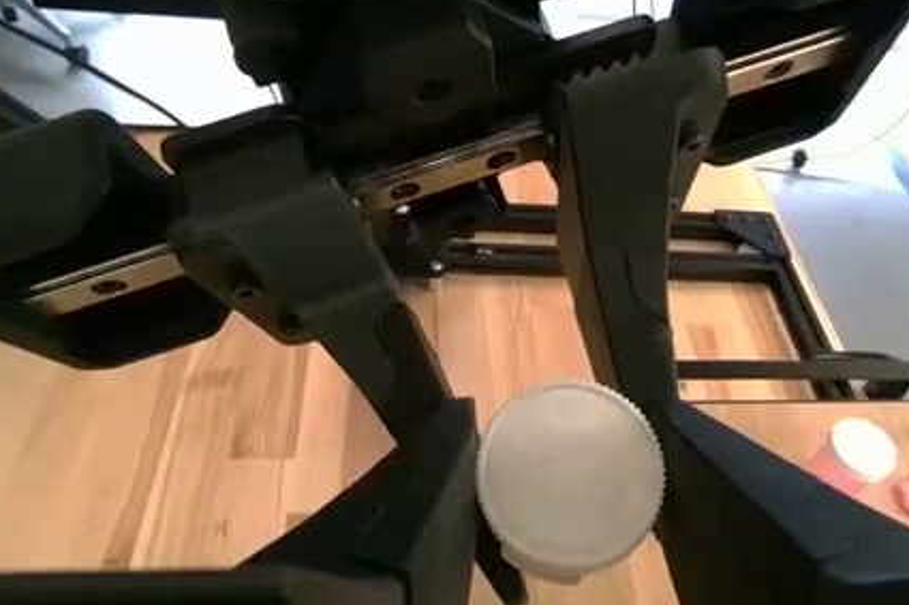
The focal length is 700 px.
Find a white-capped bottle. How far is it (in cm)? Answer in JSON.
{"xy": [572, 477], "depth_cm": 9.4}
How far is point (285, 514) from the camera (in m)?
0.442
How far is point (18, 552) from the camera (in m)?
0.405
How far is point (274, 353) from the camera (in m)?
0.521
